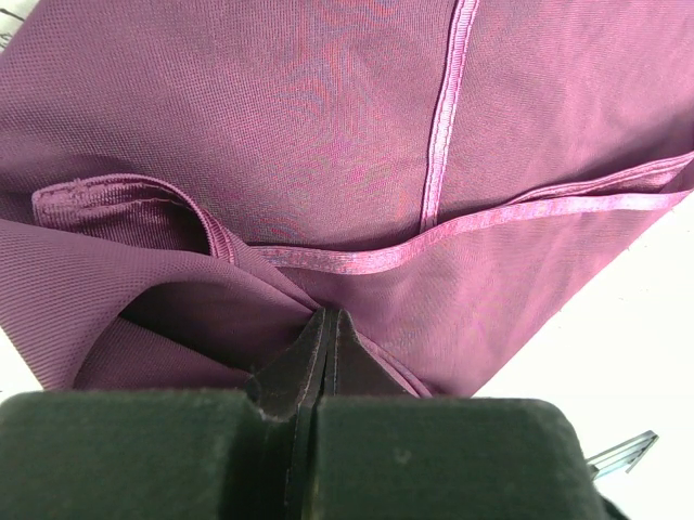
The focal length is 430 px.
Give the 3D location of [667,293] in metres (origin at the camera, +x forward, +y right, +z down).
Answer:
(0.356, 0.269, 0.024)

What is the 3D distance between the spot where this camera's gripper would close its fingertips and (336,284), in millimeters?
12

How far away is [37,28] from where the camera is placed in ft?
0.266

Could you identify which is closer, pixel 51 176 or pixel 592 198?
pixel 51 176

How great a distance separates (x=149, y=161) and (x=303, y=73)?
4.6cm

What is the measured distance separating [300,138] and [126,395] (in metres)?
0.099

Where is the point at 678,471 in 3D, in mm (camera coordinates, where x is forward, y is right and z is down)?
(695, 543, 342)

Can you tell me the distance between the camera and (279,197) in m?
0.126

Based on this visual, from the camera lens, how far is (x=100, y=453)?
3.0 cm

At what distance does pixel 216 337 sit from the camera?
0.129m

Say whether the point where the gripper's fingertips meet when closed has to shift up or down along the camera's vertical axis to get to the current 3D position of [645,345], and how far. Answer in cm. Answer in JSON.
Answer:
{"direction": "down", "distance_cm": 5.9}

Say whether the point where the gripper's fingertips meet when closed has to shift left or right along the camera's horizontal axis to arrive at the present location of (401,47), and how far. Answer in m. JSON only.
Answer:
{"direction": "right", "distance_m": 0.021}

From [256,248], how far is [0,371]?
7.2 cm

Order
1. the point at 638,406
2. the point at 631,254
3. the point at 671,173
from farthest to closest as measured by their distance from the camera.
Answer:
the point at 638,406
the point at 631,254
the point at 671,173

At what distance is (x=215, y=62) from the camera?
100 mm

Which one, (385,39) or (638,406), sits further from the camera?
(638,406)

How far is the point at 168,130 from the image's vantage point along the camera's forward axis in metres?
0.101

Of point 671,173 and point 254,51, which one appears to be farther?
point 671,173

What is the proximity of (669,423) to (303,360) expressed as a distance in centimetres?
85.2

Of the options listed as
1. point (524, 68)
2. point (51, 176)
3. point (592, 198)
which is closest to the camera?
point (51, 176)

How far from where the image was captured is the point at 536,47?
0.144m

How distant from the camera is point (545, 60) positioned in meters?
0.148

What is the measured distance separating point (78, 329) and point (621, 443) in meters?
0.763

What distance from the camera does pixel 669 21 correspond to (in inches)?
6.64

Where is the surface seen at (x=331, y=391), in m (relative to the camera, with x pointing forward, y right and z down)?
(0.079, -0.003, 0.023)

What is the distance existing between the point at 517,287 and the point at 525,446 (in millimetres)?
194

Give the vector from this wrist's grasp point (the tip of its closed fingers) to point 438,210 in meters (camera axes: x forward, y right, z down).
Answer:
(0.012, 0.040, -0.039)
